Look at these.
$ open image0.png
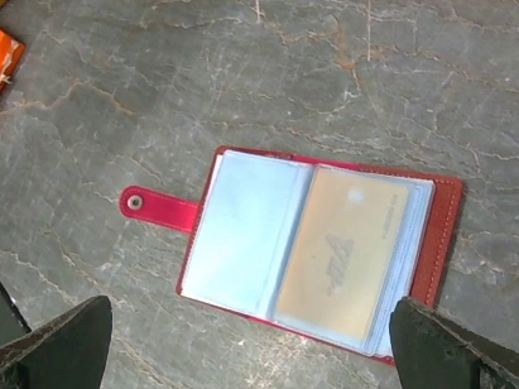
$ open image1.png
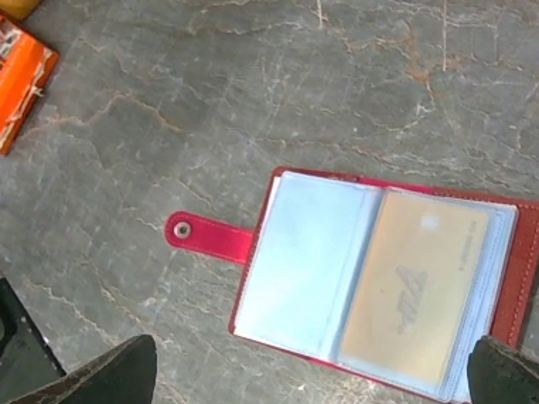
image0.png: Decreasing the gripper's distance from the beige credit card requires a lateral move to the right.
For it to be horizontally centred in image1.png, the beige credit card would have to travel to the left.
